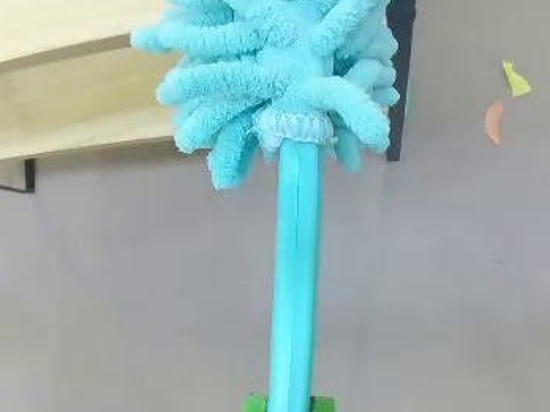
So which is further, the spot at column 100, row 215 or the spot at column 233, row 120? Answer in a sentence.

Comparing how far the spot at column 100, row 215 and the spot at column 233, row 120 are from the camera, the farther is the spot at column 100, row 215.

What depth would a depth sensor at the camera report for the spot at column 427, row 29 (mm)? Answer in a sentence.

The spot at column 427, row 29 lies at roughly 545 mm from the camera.

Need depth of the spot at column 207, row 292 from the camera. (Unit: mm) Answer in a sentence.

From the look of it, the spot at column 207, row 292 is 563 mm from the camera.

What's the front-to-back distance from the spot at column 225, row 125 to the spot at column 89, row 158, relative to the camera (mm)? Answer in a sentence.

The difference in camera distance, the spot at column 89, row 158 minus the spot at column 225, row 125, is 454 mm.

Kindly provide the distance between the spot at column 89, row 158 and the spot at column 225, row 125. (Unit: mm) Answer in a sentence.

The Euclidean distance from the spot at column 89, row 158 to the spot at column 225, row 125 measures 493 mm.

